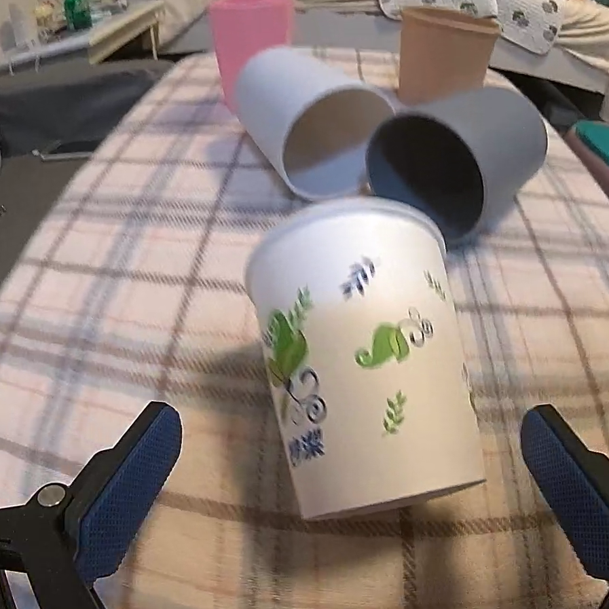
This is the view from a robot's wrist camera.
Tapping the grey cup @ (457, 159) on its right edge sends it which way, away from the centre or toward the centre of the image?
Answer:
toward the centre
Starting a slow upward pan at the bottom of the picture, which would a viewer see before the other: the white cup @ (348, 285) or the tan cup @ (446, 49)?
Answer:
the white cup
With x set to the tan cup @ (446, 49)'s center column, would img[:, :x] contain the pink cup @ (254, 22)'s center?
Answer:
yes
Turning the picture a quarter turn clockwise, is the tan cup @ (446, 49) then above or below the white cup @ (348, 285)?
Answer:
below
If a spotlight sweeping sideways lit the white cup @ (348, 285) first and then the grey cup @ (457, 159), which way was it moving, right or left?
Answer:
right
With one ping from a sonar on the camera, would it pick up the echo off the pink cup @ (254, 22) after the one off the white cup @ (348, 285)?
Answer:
yes
